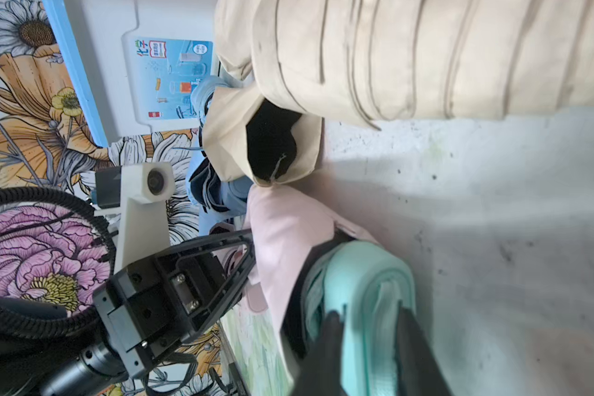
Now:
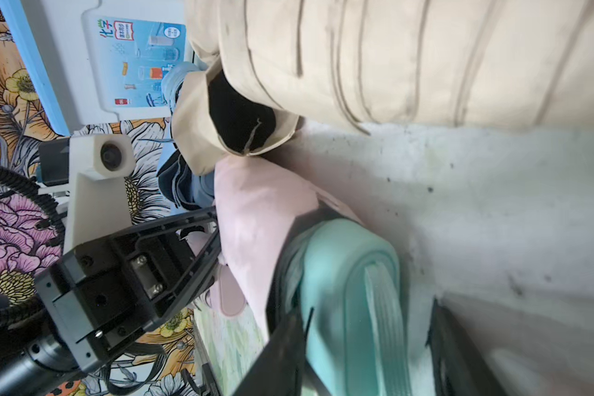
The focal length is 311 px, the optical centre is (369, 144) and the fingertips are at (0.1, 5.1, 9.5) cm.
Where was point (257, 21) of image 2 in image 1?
[286, 39]
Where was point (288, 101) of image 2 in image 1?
[312, 104]
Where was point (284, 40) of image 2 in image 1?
[309, 54]
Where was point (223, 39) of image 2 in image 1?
[256, 54]
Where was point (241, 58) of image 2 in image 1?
[272, 70]
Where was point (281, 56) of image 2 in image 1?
[307, 68]
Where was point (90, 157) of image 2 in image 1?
[139, 184]
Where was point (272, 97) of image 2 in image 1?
[298, 102]
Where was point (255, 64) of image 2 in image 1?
[284, 74]
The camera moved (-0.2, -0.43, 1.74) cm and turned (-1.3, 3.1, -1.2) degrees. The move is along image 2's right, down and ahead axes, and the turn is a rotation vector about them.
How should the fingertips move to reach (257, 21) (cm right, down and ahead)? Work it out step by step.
Match in image 1: (286, 39)
Lens distortion: small
Without the rotation = (286, 39) rotated by (1.3, -3.1, 1.2) degrees = (269, 27)
Disparity in x = 269 - 257 = 12 px
Pixels from centre = 269 - 369 = -100 px
Depth = (focal length * move right - pixels from centre * move ahead) / disparity = (311 * (-0.2) - (-100) * 1.74) / 12 = (-62.2 - (-174)) / 12 = 111.8 / 12 = 9.3 cm
Right of the camera ~ -3.4 cm
Down from the camera ~ -3.5 cm
Offset = (right, down, depth) - fingertips = (-3.4, -3.5, 9.3) - (0.1, 5.1, 9.5) = (-3.5, -8.6, -0.2) cm
Would the fingertips close on that exact spot? no
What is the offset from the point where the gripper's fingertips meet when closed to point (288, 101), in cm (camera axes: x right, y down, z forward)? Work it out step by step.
Match in image 1: (312, 104)
Lens distortion: small
Without the rotation = (312, 104) rotated by (1.3, -3.1, 1.2) degrees = (295, 95)
Disparity in x = 295 - 288 = 7 px, too small to triangulate
Depth by eye ~ 9.8 cm
Right of the camera = (x - centre x) * depth / focal length = (288 - 369) * 9.8 / 311 = -2.6 cm
Down from the camera = (y - centre y) * depth / focal length = (101 - 144) * 9.8 / 311 = -1.4 cm
Offset = (right, down, depth) - fingertips = (-2.6, -1.4, 9.8) - (0.1, 5.1, 9.5) = (-2.7, -6.5, 0.3) cm
Would the fingertips close on that exact spot? no
